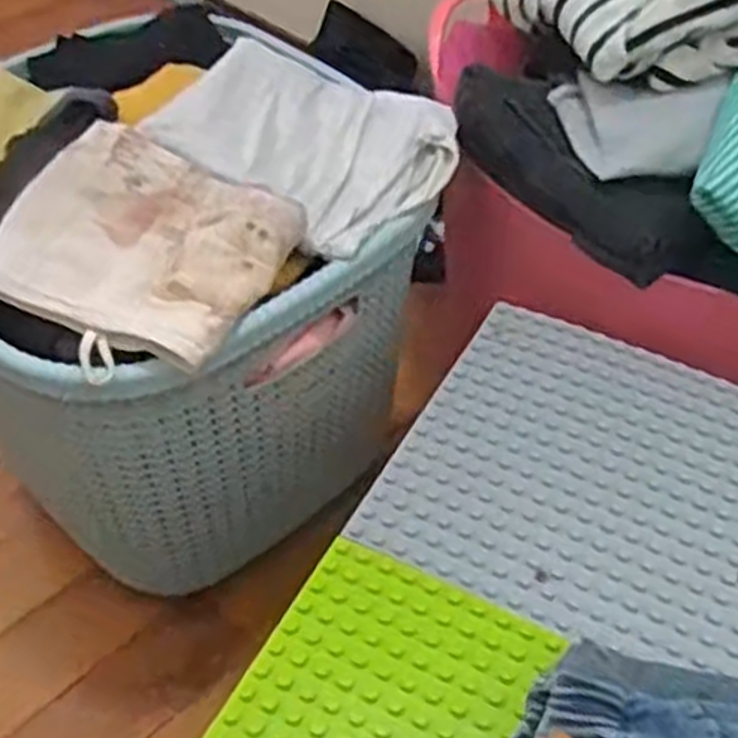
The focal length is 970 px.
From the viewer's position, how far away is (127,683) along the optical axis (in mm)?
868

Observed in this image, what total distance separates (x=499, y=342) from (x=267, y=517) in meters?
0.281

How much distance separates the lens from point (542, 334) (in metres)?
0.750

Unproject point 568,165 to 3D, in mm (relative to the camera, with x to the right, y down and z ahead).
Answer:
(148, -150, 728)

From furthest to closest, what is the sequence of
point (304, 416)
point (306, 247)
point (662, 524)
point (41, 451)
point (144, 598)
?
point (41, 451) > point (144, 598) > point (304, 416) > point (306, 247) > point (662, 524)

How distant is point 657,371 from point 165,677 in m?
0.507

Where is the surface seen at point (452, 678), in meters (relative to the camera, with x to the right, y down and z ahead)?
(0.049, 0.180, 0.557)

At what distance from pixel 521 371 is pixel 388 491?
0.147 meters

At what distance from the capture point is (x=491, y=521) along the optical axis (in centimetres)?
63.6

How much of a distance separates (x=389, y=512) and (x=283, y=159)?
28.9 cm

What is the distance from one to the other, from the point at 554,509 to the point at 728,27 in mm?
364

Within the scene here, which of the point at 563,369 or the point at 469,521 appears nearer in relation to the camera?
the point at 469,521

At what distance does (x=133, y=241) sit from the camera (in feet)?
2.223

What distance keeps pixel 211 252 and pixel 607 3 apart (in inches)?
13.25

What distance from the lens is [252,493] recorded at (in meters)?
0.832

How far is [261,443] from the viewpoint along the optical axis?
79.5 centimetres

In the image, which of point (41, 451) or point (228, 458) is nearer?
point (228, 458)

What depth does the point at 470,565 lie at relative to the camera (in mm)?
612

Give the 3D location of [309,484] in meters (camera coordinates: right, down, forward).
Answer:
(-0.055, 0.107, 0.893)

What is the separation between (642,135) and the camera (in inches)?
28.16

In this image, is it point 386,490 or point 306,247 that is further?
point 306,247

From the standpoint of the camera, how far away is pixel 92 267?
2.173ft

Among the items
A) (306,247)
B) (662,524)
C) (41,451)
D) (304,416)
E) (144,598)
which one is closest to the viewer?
(662,524)
